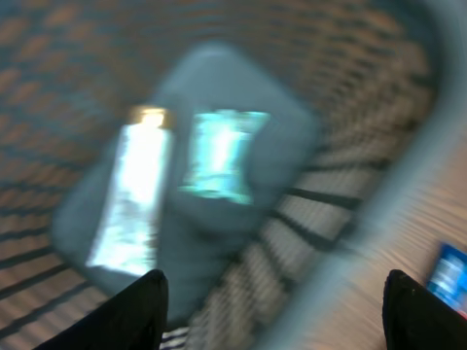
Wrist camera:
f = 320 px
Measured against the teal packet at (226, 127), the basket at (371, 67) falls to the right in the image.
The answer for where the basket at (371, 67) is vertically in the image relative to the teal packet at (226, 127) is up.
